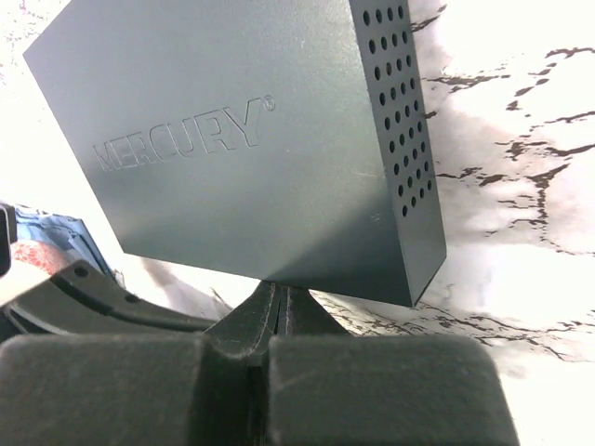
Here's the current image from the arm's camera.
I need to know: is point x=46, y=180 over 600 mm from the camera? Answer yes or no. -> No.
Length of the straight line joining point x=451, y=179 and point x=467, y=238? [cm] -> Just about 1.7 cm.
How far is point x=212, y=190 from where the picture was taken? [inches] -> Depth: 4.5 in.
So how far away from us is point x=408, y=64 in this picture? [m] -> It's 0.081 m away.
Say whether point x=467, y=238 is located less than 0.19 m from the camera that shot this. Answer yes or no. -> Yes.
